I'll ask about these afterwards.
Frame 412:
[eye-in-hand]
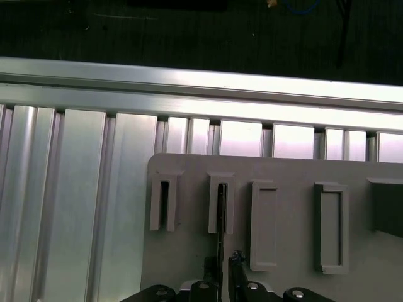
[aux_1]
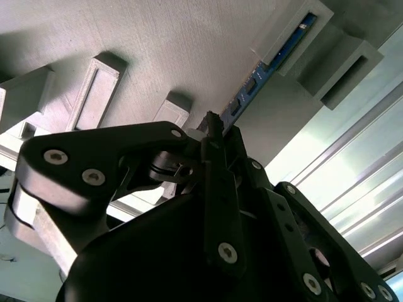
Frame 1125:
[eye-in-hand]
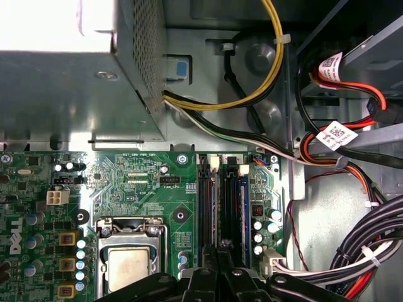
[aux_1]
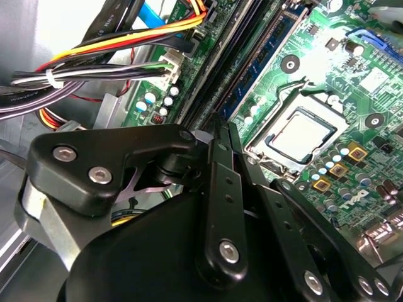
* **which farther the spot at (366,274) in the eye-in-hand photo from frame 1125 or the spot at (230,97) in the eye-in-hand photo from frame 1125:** the spot at (230,97) in the eye-in-hand photo from frame 1125
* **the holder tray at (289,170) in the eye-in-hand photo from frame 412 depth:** 178 millimetres
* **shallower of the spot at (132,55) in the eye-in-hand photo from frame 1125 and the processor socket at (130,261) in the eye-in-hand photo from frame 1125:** the spot at (132,55) in the eye-in-hand photo from frame 1125
